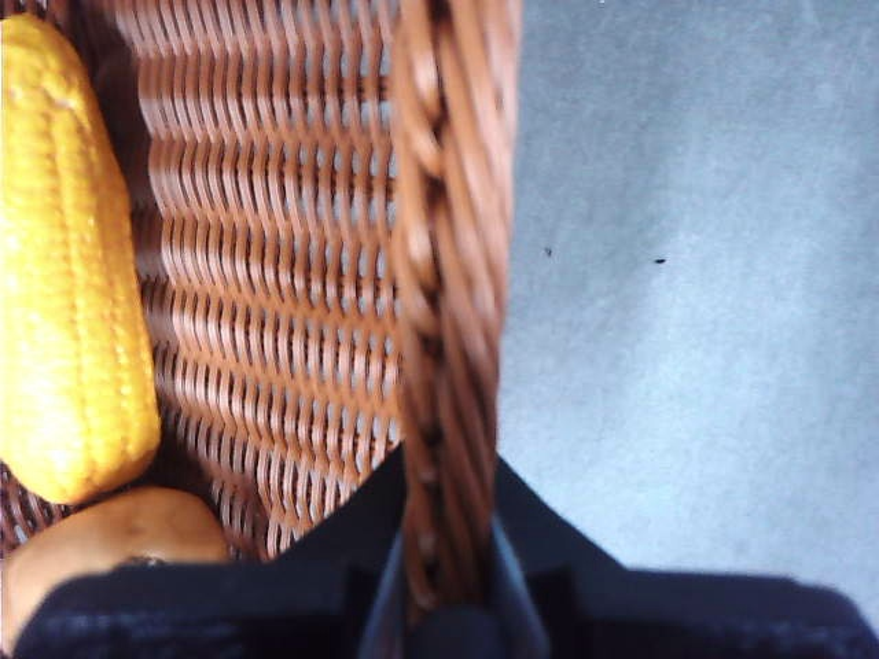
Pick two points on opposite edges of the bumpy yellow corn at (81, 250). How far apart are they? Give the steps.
True size ≈ 12.9 cm
Edge pixels: (81, 62), (81, 503)
Size in pixels = 503 - 62 = 441 px
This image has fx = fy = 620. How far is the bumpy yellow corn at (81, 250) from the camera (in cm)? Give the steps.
Distance from the camera = focal length * true size / size in pixels = 620 * 12.9 / 441 = 18.1 cm
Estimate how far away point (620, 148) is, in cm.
28.9
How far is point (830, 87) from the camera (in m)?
0.283
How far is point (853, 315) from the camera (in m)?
0.303
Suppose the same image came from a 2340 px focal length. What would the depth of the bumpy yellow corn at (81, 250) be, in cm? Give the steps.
Distance from the camera = focal length * true size / size in pixels = 2340 * 12.9 / 441 = 68.4 cm
